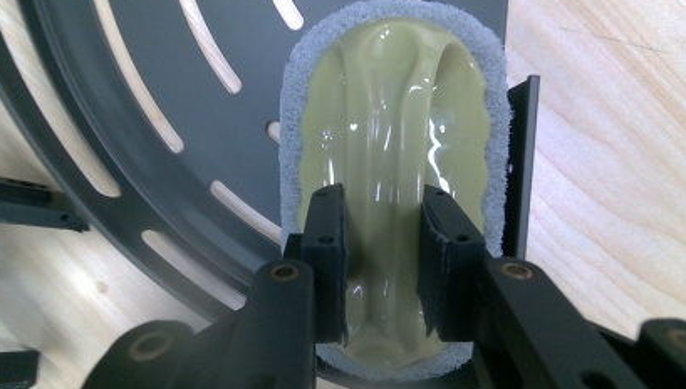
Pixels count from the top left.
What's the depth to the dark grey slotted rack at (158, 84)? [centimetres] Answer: 17.3 cm
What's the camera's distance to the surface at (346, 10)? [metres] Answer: 0.139 m
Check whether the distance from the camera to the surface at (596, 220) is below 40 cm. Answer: Yep
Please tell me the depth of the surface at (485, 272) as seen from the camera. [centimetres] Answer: 7.4 cm
